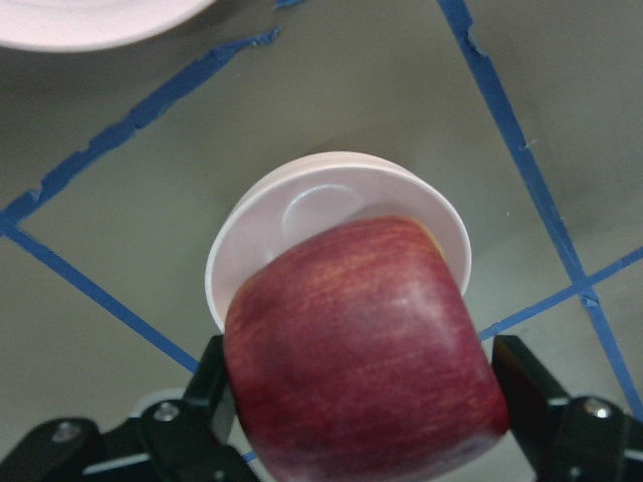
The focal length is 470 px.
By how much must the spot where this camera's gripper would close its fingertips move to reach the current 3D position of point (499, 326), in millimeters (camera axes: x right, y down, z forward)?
(103, 21, 158)

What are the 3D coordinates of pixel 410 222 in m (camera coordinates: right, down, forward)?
(0.024, -0.005, 0.139)

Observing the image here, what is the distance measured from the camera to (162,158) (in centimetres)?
22.7

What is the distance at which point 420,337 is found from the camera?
4.60 inches

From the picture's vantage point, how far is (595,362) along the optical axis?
34.8cm

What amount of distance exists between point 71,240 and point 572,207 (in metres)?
0.276

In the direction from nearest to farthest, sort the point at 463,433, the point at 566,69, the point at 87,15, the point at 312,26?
the point at 463,433 < the point at 87,15 < the point at 312,26 < the point at 566,69

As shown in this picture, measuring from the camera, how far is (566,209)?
270mm

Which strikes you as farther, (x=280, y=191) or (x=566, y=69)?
(x=566, y=69)

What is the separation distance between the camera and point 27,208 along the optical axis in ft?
0.766

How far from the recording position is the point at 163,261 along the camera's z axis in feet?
0.849

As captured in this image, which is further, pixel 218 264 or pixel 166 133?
pixel 166 133

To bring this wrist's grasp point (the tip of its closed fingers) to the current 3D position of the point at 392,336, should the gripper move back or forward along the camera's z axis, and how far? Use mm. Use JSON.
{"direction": "back", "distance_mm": 42}

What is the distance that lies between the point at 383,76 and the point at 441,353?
145 millimetres

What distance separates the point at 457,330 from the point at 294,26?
5.87 inches

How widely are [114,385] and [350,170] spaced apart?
8.89 inches

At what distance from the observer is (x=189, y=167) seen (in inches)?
9.09

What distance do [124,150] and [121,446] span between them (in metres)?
0.160

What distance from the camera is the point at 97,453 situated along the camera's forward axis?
0.095 m

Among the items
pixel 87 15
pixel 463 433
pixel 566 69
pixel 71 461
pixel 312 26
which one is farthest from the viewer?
pixel 566 69

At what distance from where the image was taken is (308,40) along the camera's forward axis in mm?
205

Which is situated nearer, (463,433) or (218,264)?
(463,433)

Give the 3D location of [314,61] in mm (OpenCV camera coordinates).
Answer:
(-7, -80, 210)

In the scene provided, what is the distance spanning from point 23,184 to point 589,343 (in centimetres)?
36.7

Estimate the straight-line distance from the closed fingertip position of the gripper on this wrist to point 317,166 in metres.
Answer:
0.072

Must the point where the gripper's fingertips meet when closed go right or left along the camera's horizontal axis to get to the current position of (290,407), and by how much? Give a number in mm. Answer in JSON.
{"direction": "left", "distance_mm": 21}

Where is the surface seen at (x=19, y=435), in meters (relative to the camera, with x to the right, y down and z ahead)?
(-0.213, 0.135, 0.321)
